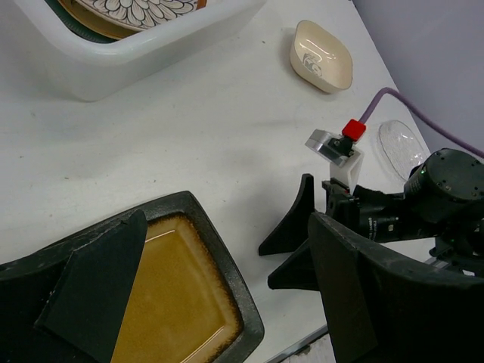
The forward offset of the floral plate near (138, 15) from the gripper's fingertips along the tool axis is 31 centimeters.
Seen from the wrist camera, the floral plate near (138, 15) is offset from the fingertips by 12 centimeters to the left.
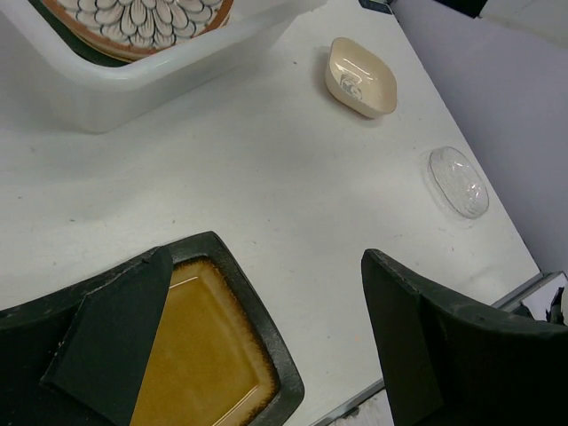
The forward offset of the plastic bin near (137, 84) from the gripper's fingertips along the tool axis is 17 centimeters.
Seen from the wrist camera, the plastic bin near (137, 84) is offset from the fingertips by 11 centimeters to the left.
